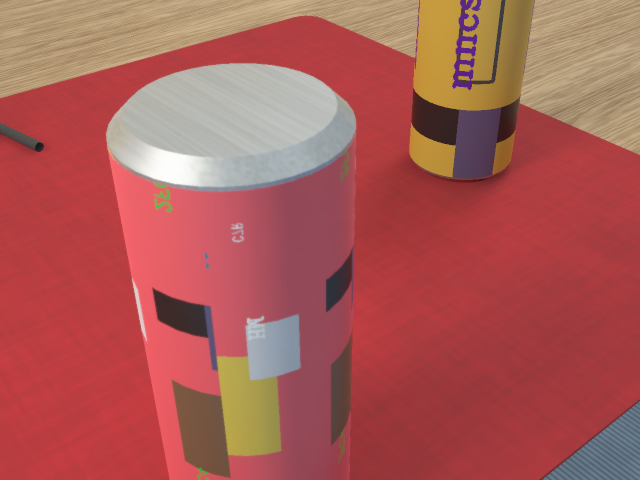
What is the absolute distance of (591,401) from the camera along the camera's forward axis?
0.904 ft

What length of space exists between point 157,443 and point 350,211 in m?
0.132

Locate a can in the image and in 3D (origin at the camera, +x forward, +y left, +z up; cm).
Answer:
(242,267), at (15.7, 1.6, -0.6)

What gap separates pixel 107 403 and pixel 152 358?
100 millimetres

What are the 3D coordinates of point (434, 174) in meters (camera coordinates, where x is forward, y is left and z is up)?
(0.395, -0.058, 0.033)

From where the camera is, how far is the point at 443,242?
0.355m

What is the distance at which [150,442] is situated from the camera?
26.2 cm

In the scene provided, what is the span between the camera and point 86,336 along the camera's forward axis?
1.002 feet

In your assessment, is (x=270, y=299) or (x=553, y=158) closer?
(x=270, y=299)

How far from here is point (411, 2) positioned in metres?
0.627

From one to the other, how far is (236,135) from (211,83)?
0.085 feet

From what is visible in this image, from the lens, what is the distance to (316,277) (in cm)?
16.7

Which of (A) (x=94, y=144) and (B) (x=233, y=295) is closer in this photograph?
(B) (x=233, y=295)

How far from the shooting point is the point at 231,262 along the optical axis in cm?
15.6

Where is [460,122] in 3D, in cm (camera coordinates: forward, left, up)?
(37.4, -6.7, 5.6)

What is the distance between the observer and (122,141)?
0.513 feet

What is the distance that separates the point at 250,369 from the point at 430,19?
9.18 inches

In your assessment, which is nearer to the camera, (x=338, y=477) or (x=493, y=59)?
(x=338, y=477)
